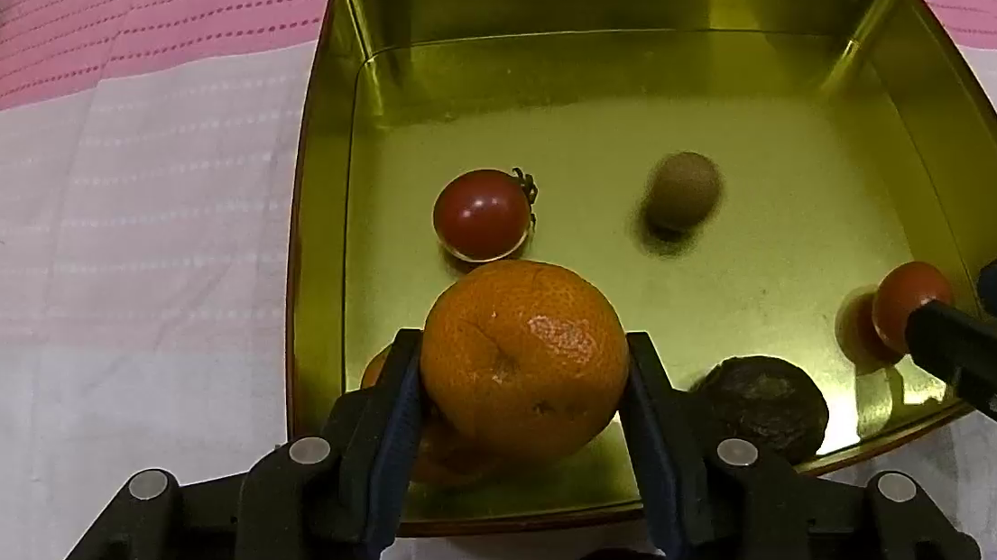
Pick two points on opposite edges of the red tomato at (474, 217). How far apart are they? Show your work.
Physical size ≈ 3.0 cm
Opposite edges: (434, 228), (533, 203)
Size in pixels = √((533 - 434)² + (228 - 203)²) = 102 px
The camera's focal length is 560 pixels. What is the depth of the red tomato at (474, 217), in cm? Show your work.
Distance = focal length × physical size / size in pixels = 560 × 3.0 / 102 = 16.5 cm
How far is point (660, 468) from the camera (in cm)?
7.7
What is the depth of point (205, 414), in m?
0.147
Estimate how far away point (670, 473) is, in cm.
7.4
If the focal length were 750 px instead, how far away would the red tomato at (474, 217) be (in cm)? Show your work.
Distance = focal length × physical size / size in pixels = 750 × 3.0 / 102 = 22.1 cm
